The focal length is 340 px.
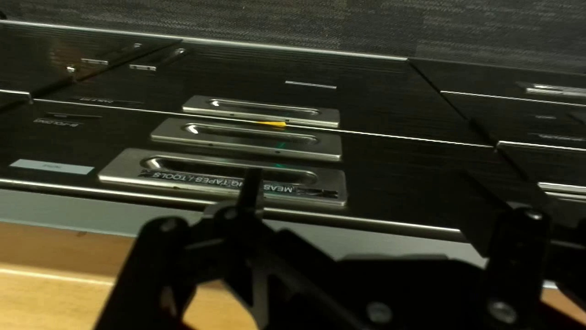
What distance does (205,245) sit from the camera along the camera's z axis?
11.0cm

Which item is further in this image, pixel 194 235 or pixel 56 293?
pixel 56 293

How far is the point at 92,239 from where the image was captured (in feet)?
0.724

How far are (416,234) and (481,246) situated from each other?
0.118m

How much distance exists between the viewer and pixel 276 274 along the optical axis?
88 mm

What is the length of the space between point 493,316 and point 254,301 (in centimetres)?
6.3

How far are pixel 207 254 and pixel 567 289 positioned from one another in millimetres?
122

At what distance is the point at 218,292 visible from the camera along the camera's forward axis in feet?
0.627

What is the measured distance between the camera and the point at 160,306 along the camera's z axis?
7.6 cm

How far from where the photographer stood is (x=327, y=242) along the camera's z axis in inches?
9.15

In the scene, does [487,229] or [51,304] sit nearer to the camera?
[487,229]

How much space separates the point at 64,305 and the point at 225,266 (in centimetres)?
15.9

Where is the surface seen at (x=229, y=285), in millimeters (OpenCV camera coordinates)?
(-22, 40, 112)

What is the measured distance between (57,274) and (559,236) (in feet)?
0.804

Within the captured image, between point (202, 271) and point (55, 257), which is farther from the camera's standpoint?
point (55, 257)

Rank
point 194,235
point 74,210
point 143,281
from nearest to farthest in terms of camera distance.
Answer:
1. point 143,281
2. point 194,235
3. point 74,210

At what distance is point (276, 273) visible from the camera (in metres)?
0.088

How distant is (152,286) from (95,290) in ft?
0.494

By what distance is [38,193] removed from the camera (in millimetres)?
258

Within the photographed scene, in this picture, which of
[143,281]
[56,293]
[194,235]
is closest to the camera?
[143,281]

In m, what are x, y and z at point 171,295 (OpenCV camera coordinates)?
(-0.030, 0.032, 0.082)

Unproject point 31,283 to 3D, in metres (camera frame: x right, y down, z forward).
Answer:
(-0.156, 0.069, 0.200)

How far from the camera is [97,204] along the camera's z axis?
254 mm
